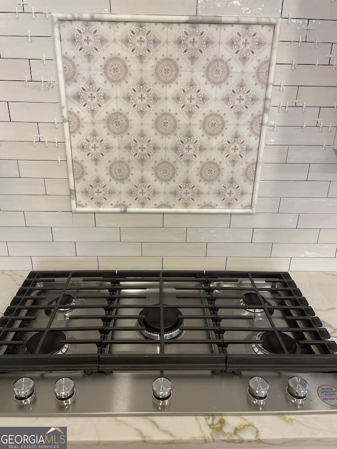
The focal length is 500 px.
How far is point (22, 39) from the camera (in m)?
1.422
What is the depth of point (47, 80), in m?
1.461
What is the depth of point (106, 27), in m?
1.416
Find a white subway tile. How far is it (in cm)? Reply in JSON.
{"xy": [293, 189], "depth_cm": 161.1}
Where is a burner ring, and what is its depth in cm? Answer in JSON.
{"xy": [155, 322], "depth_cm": 140.0}
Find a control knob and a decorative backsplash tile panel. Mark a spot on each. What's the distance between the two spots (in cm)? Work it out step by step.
Control knob: pixel (24, 390), depth ≈ 120.1 cm
Decorative backsplash tile panel: pixel (165, 112), depth ≈ 150.5 cm
Offset in the image plane ≈ 81.3 cm
Depth offset = 150.5 - 120.1 = 30.4 cm
Distance = √(offset in the image plane² + depth offset²) = √(81.3² + 30.4²) = 86.8 cm
